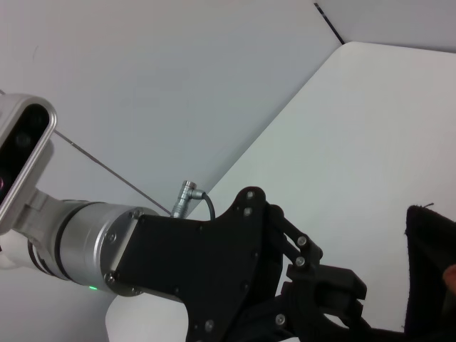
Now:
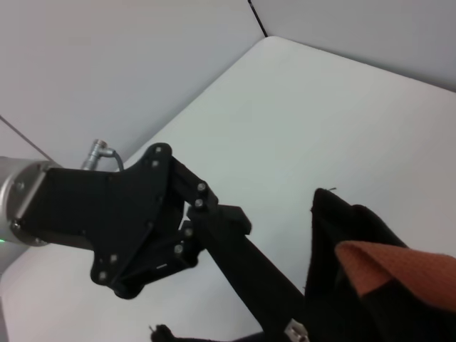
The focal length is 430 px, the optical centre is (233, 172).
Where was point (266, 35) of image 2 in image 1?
[342, 43]
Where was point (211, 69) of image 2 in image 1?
[288, 86]
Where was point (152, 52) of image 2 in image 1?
[226, 78]
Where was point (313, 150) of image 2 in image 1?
[409, 155]
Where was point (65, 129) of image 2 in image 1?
[152, 164]
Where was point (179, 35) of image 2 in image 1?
[252, 58]
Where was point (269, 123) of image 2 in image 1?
[355, 132]
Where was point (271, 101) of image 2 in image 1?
[355, 109]
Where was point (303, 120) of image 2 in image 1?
[394, 124]
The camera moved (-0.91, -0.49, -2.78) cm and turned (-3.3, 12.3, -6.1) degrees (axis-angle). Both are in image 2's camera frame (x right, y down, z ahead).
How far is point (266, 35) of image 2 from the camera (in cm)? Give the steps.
In image 1: (342, 43)
Lens distortion: small
Corrected for the turn = (342, 43) rotated by (3.3, -12.3, 6.1) degrees = (263, 28)
Disparity in y = 28 − 35 = -7 px, too small to triangulate
Estimated depth ≈ 77.8 cm
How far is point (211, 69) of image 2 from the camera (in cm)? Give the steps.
In image 1: (288, 86)
Lens distortion: small
Corrected for the turn = (288, 86) rotated by (3.3, -12.3, 6.1) degrees = (206, 62)
Disparity in y = 62 − 69 = -7 px, too small to triangulate
Estimated depth ≈ 75.5 cm
